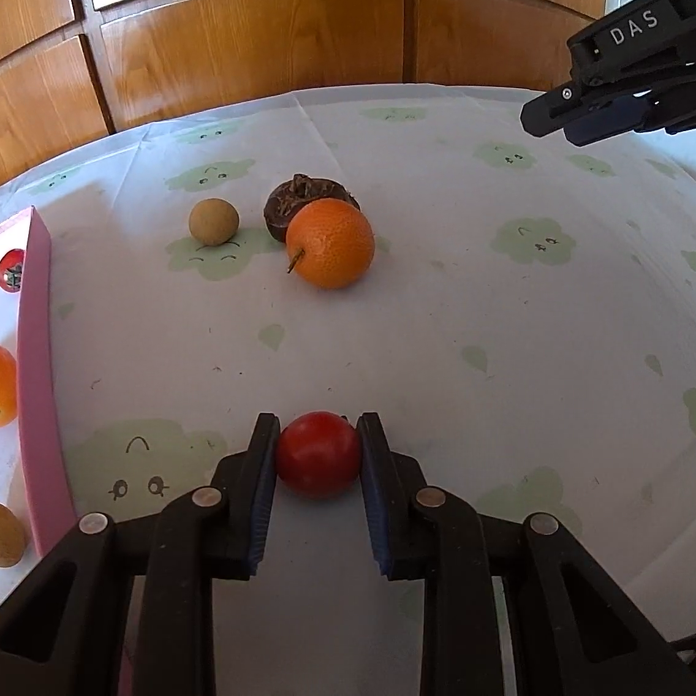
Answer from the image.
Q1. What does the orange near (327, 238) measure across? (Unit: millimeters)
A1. It measures about 38mm.

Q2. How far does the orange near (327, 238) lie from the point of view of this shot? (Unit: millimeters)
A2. 149mm.

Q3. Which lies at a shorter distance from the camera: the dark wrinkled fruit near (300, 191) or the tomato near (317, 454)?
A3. The tomato, by the look of it.

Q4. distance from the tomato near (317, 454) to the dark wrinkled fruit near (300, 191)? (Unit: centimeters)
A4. Close to 13.9cm.

